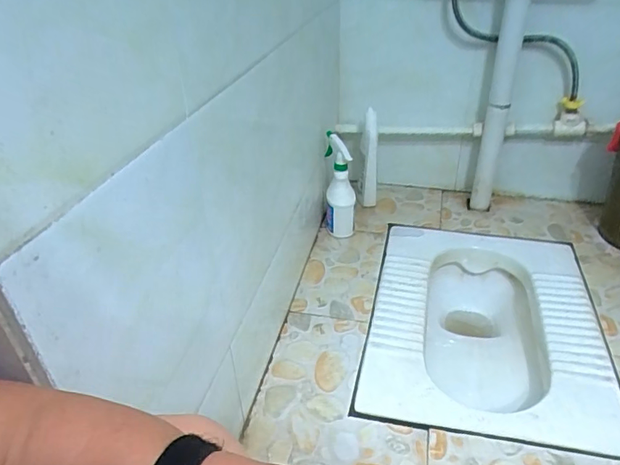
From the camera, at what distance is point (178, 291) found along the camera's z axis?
1.488 feet

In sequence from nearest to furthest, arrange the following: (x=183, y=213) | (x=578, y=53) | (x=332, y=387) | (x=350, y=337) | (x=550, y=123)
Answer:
1. (x=183, y=213)
2. (x=332, y=387)
3. (x=350, y=337)
4. (x=578, y=53)
5. (x=550, y=123)

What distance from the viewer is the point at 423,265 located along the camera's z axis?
101.7cm

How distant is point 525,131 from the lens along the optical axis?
1098 mm

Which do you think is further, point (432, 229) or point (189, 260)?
point (432, 229)

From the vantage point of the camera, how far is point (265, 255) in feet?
2.46

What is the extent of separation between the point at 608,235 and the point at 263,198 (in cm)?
80.7

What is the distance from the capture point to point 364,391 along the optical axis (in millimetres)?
735

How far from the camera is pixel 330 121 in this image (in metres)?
1.08

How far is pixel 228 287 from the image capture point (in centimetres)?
58.3

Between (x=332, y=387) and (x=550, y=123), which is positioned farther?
(x=550, y=123)

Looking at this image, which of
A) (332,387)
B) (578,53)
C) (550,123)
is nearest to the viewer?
(332,387)

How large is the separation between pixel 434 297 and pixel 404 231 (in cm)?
17.7

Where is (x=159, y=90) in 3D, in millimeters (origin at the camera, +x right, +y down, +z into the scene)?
(-120, -114, 394)

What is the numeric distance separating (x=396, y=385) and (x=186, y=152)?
0.50m

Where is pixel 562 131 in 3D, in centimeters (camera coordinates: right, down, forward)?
(59.1, -23.6, 108.3)

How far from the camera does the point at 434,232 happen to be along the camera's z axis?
1.12 metres

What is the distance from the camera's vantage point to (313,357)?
0.81 m

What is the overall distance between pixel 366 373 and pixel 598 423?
354 millimetres

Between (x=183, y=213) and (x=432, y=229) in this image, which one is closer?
(x=183, y=213)

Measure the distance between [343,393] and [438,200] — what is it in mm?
666

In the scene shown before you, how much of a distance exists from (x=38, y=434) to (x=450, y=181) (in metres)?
1.16

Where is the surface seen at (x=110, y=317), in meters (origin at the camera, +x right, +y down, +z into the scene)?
(-0.146, 0.063, 0.356)
